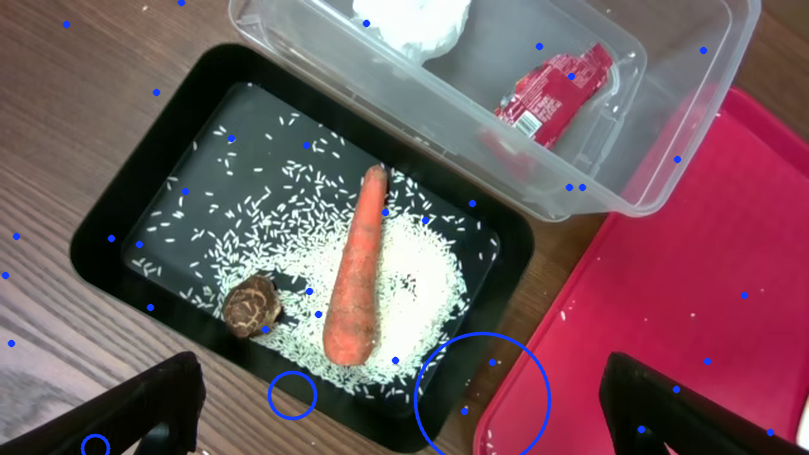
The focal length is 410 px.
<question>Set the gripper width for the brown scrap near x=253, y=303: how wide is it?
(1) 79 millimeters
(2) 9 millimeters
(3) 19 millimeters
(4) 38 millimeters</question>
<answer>4</answer>
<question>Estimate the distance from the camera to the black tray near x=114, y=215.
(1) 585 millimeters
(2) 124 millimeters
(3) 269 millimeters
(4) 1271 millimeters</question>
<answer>3</answer>
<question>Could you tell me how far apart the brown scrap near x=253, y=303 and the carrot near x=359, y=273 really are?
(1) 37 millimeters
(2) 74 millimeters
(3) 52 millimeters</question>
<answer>2</answer>
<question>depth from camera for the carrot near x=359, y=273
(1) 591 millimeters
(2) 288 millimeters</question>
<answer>2</answer>
